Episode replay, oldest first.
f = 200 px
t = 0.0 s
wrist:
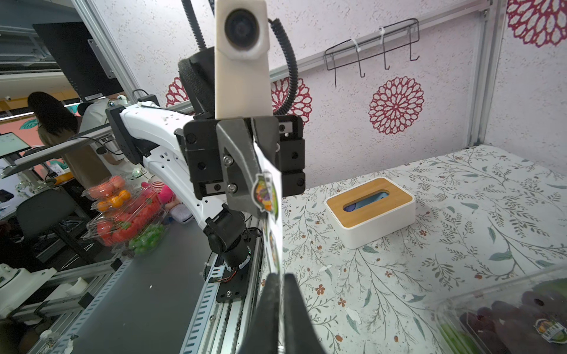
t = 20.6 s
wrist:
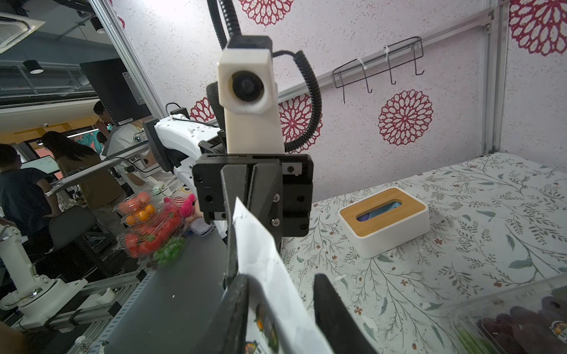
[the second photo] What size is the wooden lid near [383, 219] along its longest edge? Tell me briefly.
Around 17.0 centimeters, longest side.
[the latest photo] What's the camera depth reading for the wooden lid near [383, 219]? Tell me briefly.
Approximately 46.5 centimeters.
